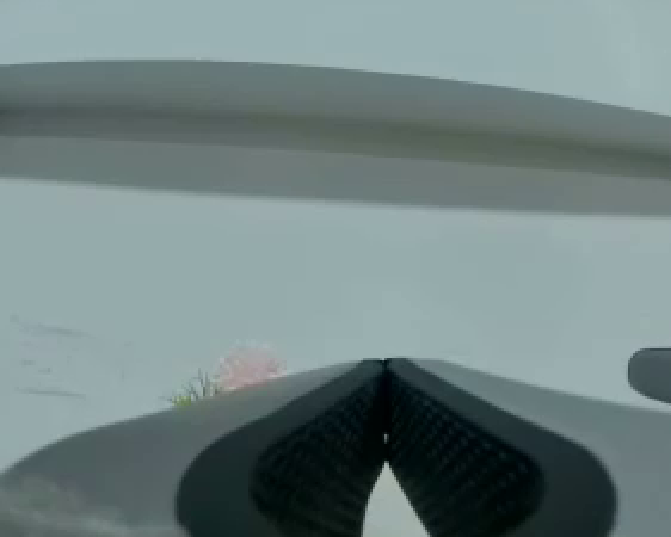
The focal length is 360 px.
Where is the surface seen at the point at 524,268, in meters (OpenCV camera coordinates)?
(0.320, 0.011, 0.576)

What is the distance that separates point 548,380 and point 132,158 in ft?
2.639

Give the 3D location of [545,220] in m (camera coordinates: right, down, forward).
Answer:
(0.382, -0.072, 0.592)

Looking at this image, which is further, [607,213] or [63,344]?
[607,213]

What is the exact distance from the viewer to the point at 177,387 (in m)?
0.533

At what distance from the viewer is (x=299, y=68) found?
461 millimetres

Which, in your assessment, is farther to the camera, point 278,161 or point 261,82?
point 278,161

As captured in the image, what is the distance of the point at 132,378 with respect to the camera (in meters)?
0.532

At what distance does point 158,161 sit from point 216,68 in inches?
8.31

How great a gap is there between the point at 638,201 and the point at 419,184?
49.2 cm

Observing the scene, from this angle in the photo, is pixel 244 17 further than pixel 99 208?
No

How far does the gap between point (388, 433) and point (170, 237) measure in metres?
0.542

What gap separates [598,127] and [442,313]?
459mm

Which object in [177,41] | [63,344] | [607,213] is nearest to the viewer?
[177,41]

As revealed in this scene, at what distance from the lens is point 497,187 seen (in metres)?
0.599

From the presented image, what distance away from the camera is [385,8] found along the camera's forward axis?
0.484 m

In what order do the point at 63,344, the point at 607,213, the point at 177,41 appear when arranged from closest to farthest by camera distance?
the point at 177,41, the point at 63,344, the point at 607,213

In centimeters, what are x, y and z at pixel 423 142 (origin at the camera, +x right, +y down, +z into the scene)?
(16.0, -22.6, 60.9)

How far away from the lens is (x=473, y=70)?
46.4 cm

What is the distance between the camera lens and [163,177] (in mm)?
585

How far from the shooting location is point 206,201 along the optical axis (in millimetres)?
581

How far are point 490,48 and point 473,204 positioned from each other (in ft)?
0.884

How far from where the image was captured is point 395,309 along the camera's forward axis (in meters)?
0.561
